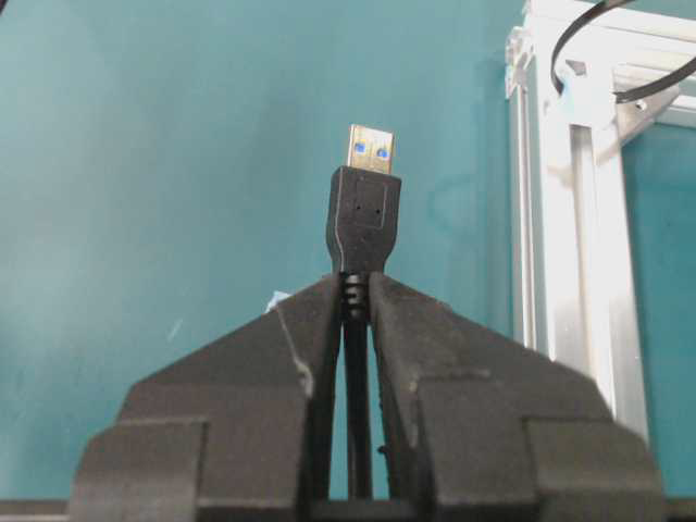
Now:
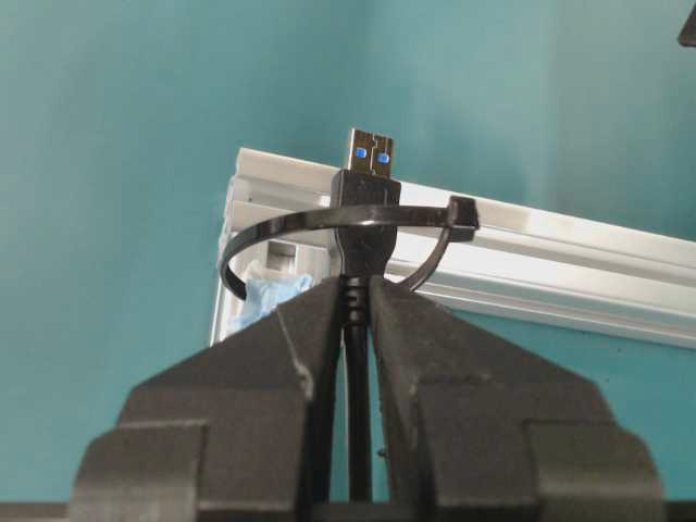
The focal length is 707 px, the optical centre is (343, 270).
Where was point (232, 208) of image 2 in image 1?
[529, 38]
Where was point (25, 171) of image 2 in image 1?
[355, 33]
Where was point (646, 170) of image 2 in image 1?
out of view
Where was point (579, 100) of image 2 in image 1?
out of view
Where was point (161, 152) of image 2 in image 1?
[450, 17]
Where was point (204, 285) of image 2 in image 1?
[499, 111]
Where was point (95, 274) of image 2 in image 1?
[418, 104]
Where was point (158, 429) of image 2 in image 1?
on the gripper
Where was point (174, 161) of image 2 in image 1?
[461, 23]
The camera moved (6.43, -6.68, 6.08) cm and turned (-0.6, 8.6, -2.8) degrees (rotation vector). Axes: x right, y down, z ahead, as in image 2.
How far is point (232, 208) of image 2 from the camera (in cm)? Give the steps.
In image 1: (529, 38)
Lens distortion: small
Corrected for the turn = (529, 38) rotated by (0.6, -8.6, 2.8) degrees = (430, 43)
Shift in x = 430 − 232 = 198 px
Pixels from centre = 430 − 343 = 87 px
Depth = (focal length × move right − pixels from centre × move ahead) ÷ shift = (707 × 6.43 − 87 × 6.08) ÷ 198 = (4546.01 − 528.96) ÷ 198 = 4017.05 ÷ 198 = 20.3 cm
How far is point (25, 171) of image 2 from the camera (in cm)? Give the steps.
In image 1: (355, 33)
Lens distortion: small
Corrected for the turn = (355, 33) rotated by (0.6, -8.6, 2.8) degrees = (260, 21)
Shift in x = 260 − 25 = 235 px
Pixels from centre = 260 − 343 = -83 px
Depth = (focal length × move right − pixels from centre × move ahead) ÷ shift = (707 × 6.43 − (-83) × 6.08) ÷ 235 = (4546.01 − (-504.64)) ÷ 235 = 5050.65 ÷ 235 = 21.5 cm
